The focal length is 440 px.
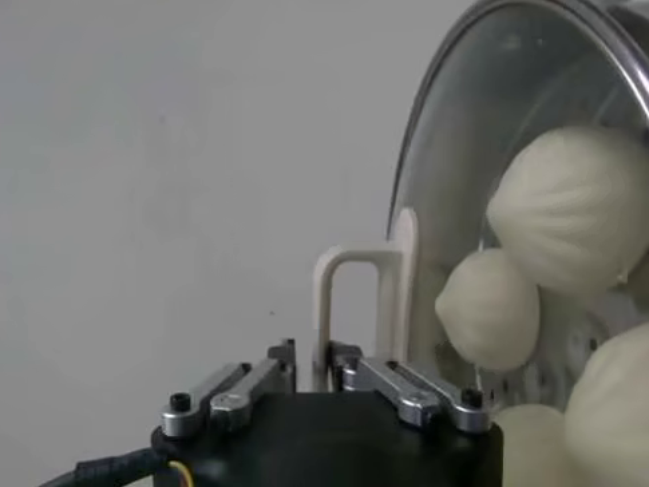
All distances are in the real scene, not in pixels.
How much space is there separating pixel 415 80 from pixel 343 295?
260mm

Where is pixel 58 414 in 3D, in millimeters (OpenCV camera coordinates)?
(-343, 220, 534)

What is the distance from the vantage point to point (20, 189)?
49.4 centimetres

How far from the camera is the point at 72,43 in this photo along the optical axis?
0.479 metres

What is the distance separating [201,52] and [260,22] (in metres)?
0.074

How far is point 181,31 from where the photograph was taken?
0.482 m

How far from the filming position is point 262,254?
0.523m

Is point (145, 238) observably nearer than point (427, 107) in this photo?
No

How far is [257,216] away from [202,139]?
10.8 cm

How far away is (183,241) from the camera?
51.5 centimetres

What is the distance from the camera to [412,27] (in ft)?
1.639

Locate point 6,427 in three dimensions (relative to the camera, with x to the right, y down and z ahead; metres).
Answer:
(-0.413, 0.239, 0.531)

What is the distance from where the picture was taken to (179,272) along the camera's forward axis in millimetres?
520

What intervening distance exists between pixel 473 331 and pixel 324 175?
281 millimetres

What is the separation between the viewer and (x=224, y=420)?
148 millimetres

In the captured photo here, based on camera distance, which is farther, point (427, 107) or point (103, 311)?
point (103, 311)

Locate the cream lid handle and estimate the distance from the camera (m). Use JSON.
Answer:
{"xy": [359, 285], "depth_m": 0.535}
